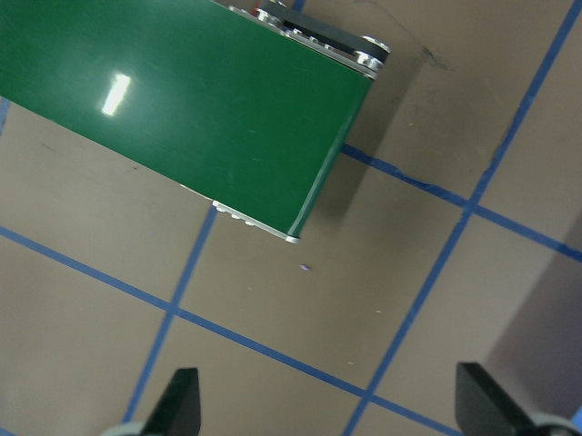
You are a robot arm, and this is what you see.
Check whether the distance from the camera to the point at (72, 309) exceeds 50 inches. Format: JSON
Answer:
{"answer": false}
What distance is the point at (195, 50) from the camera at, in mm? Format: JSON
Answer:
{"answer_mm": 356}
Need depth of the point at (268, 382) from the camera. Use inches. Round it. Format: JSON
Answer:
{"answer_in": 19}
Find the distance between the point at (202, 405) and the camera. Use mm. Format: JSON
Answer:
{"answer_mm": 492}
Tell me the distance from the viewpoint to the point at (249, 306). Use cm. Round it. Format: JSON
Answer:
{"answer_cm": 47}
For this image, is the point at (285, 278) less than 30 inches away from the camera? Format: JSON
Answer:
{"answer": true}
